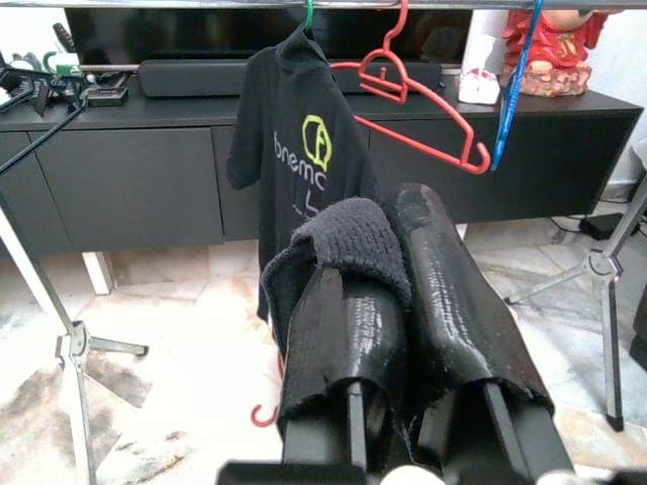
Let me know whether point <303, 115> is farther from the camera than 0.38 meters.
Yes
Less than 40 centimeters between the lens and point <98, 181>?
No
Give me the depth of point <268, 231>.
I'd estimate 70 centimeters.
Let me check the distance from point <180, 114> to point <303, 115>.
The distance is about 51 centimeters.
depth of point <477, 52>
Depth: 115 centimeters.
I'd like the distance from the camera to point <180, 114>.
Estimated at 90 centimeters.
